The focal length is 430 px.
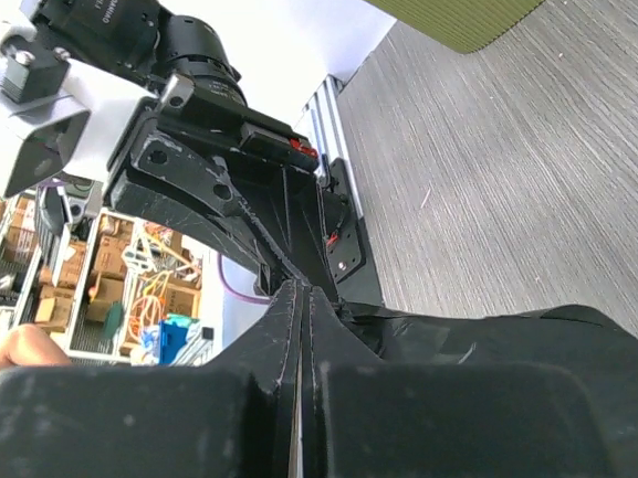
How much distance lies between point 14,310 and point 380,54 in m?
3.596

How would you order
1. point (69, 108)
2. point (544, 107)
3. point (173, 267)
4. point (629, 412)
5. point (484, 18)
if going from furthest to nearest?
1. point (173, 267)
2. point (484, 18)
3. point (544, 107)
4. point (629, 412)
5. point (69, 108)

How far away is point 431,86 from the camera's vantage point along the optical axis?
0.541m

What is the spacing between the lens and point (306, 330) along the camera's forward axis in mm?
98

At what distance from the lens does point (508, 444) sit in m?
0.031

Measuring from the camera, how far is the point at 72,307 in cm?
346.5

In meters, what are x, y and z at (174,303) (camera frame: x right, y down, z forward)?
(-1.110, 0.491, 3.287)

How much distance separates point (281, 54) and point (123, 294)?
350.8 centimetres

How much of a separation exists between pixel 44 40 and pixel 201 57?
0.080 metres

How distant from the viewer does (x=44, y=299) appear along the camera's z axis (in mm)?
3390

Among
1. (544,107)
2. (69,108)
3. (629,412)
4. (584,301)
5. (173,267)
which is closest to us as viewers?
(69,108)

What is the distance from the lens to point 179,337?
2.617m

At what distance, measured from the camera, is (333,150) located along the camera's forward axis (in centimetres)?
70.6

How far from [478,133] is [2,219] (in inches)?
162.17

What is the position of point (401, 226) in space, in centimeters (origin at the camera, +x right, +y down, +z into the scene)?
(9.9, -1.5, 52.1)

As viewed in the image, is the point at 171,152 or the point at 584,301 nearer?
the point at 171,152

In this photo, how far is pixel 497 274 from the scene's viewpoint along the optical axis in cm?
39.5

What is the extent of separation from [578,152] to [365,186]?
289 millimetres

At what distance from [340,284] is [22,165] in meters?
0.453

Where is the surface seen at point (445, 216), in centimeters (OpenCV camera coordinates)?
(13.5, -2.4, 46.7)

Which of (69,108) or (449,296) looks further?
(449,296)

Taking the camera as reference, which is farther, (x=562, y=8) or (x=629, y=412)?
(x=562, y=8)

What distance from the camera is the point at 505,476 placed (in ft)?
0.096
